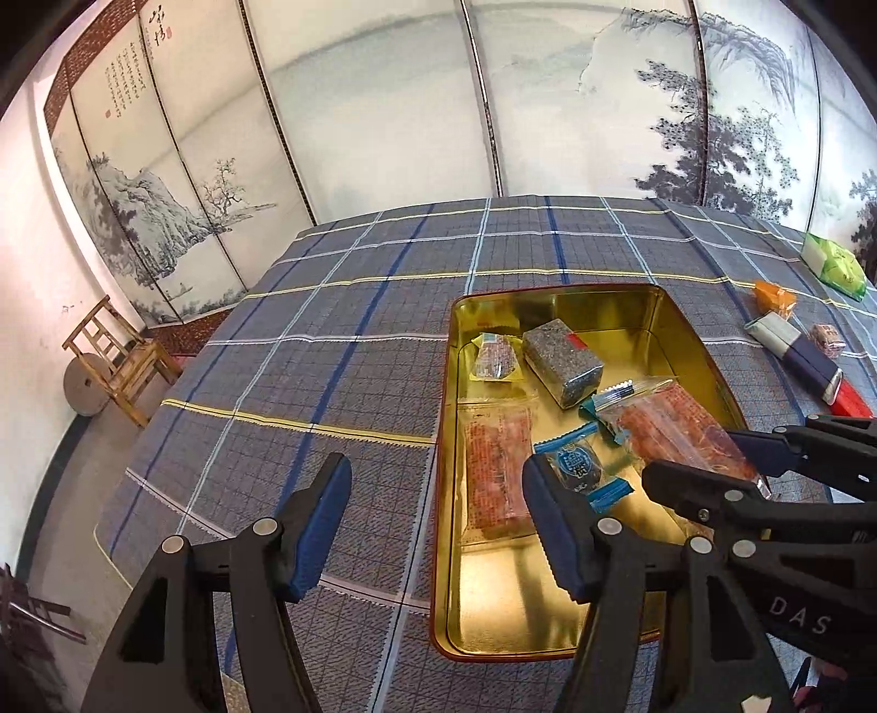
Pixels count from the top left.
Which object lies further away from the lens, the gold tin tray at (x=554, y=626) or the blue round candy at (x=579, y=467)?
The blue round candy.
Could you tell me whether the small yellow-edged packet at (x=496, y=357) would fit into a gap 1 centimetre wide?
No
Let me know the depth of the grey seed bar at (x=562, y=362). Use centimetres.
21.2 centimetres or so.
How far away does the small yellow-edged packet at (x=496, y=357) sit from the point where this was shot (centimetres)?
About 23.6 centimetres from the camera.
